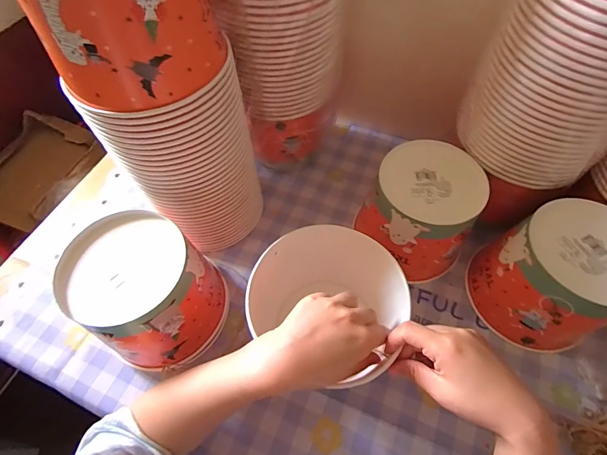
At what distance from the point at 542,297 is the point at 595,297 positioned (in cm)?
4.5

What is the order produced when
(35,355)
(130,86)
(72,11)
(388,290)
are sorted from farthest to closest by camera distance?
1. (35,355)
2. (388,290)
3. (130,86)
4. (72,11)

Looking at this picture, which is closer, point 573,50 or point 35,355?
point 573,50

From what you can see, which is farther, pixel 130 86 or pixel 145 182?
pixel 145 182

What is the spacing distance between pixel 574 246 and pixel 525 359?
0.516 ft

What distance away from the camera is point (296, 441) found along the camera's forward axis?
1.293ft

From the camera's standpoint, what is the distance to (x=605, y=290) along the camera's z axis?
1.130 ft

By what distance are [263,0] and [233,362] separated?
351mm

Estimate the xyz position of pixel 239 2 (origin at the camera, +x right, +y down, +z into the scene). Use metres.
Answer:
(-0.064, -0.225, 0.341)

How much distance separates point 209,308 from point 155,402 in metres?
0.121

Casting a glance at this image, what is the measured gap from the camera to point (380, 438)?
394 mm

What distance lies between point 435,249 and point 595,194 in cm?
19.6

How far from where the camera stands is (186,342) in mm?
407

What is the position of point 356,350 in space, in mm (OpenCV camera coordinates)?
(45, 104, 289)

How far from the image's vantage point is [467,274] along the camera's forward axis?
49.3 centimetres

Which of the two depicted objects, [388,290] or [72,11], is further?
[388,290]

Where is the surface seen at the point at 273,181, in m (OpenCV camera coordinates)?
(-0.051, -0.078, 0.581)

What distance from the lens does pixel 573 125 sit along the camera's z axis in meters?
0.324

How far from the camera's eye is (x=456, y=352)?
10.78 inches

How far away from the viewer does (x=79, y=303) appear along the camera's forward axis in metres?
0.338

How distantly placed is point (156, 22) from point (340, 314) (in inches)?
10.91

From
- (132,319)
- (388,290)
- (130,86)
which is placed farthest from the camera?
(388,290)

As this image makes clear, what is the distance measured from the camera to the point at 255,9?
348 mm
